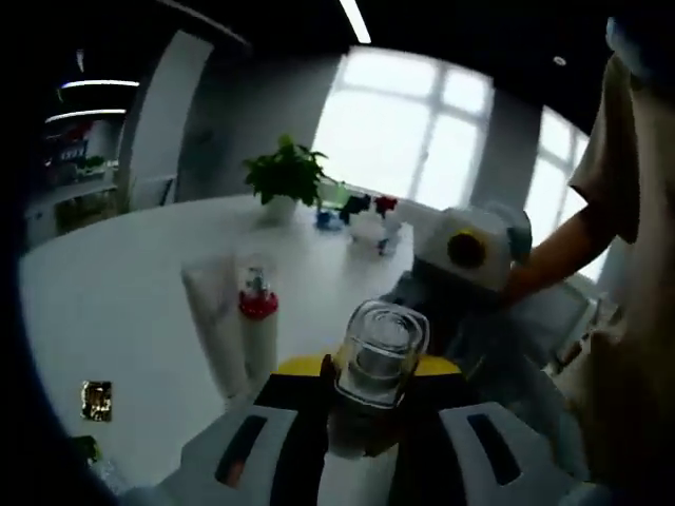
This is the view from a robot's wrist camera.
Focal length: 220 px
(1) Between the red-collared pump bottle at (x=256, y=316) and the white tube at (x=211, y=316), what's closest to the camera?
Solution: the white tube
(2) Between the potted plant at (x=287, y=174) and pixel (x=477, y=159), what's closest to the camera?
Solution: the potted plant at (x=287, y=174)
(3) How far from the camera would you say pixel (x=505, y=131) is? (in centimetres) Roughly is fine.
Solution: 164 centimetres
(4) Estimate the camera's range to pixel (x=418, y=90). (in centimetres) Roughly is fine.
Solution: 178 centimetres
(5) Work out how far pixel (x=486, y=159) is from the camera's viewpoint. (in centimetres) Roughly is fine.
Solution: 181 centimetres
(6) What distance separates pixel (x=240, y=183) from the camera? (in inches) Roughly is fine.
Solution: 95 inches
